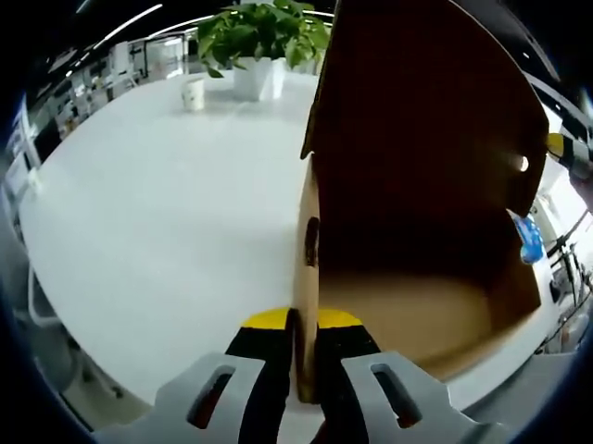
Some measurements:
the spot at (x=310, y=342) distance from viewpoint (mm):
74
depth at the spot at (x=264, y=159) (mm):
276
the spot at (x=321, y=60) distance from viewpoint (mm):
410
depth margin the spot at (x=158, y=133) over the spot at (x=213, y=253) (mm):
134
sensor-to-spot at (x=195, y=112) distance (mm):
378
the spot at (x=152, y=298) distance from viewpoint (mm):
133
